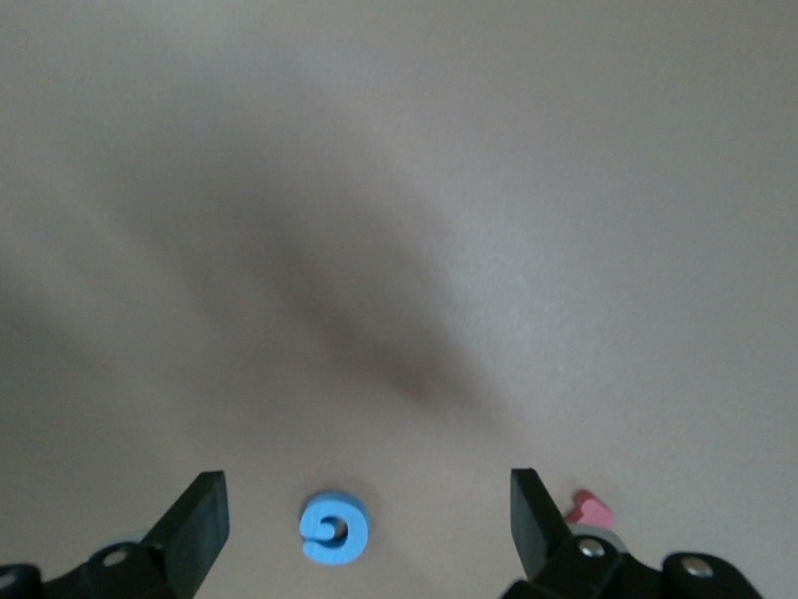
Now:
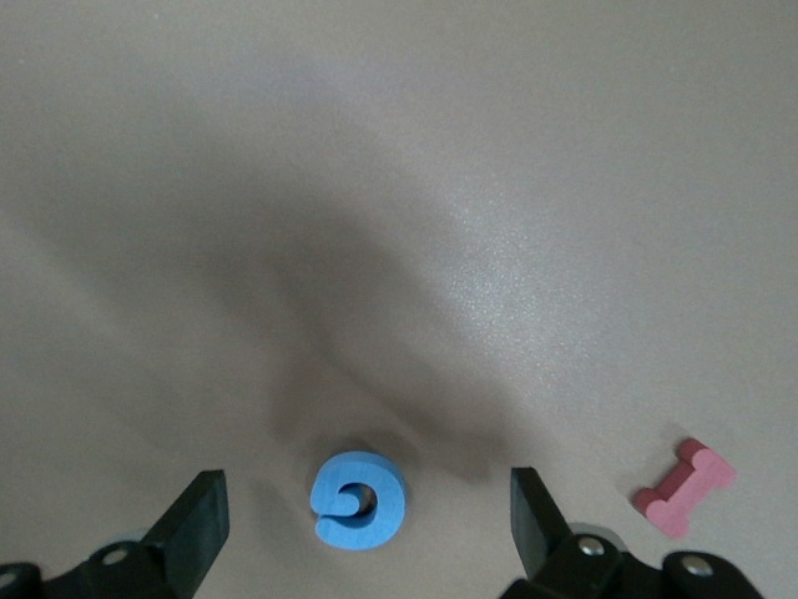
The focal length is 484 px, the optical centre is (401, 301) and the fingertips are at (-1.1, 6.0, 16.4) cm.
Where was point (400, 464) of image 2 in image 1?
[366, 503]
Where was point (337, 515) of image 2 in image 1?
[319, 539]
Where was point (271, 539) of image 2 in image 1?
[257, 560]
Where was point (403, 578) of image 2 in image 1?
[368, 586]
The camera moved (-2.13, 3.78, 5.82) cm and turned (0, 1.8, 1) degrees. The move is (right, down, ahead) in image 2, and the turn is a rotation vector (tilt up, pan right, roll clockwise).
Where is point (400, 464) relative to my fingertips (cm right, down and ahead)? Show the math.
Same point in image 1: (366, 503)
Lens distortion: small
Corrected for the turn = (366, 503) rotated by (0, -1.8, -1) degrees = (354, 504)
Parallax in x = 354 - 400 = -46 px
Pixels from centre = 354 - 401 = -47 px
Depth = (focal length * move right - pixels from centre * move ahead) / parallax = (484 * (-2.13) - (-47) * 5.82) / (-46) = (-1030.92 - (-273.54)) / (-46) = -757.38 / (-46) = 16.5 cm
Right of the camera = (x - centre x) * depth / focal length = (400 - 401) * 16.5 / 484 = 0.0 cm
Down from the camera = (y - centre y) * depth / focal length = (464 - 301) * 16.5 / 484 = 5.6 cm
From the fingertips = (right, down, depth) - fingertips = (0.0, 5.6, 16.5) - (-1.1, 6.0, 16.4) = (1.1, -0.4, 0.1) cm
Between the fingers? yes
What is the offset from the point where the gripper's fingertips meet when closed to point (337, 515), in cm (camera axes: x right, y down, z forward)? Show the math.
Same point in image 1: (319, 539)
Lens distortion: small
Corrected for the turn = (319, 539) rotated by (0, -1.8, -1) degrees = (307, 542)
Parallax in x = 307 - 337 = -30 px
Pixels from centre = 307 - 401 = -94 px
Depth = (focal length * move right - pixels from centre * move ahead) / parallax = (484 * (-2.13) - (-94) * 5.82) / (-30) = (-1030.92 - (-547.08)) / (-30) = -483.84 / (-30) = 16.1 cm
Right of the camera = (x - centre x) * depth / focal length = (337 - 401) * 16.1 / 484 = -2.1 cm
Down from the camera = (y - centre y) * depth / focal length = (515 - 301) * 16.1 / 484 = 7.1 cm
From the fingertips = (right, down, depth) - fingertips = (-2.1, 7.1, 16.1) - (-1.1, 6.0, 16.4) = (-1.0, 1.1, -0.3) cm
Between the fingers? maybe
